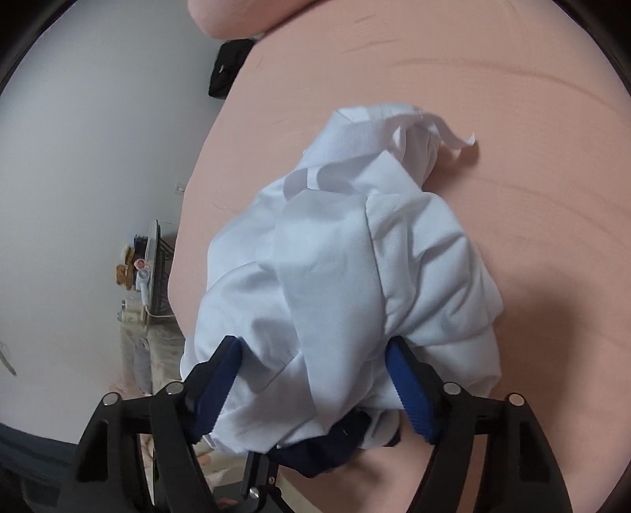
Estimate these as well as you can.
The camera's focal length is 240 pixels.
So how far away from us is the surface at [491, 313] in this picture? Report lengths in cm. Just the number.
8.3
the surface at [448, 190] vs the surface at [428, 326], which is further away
surface at [448, 190]
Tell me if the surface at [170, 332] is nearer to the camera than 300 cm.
Yes.
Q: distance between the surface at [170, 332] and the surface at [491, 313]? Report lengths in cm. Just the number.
160.0
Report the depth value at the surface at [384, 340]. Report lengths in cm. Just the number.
9.1
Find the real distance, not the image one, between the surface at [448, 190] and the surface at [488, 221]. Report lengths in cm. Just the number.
3.1
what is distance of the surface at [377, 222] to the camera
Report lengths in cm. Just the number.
7.9
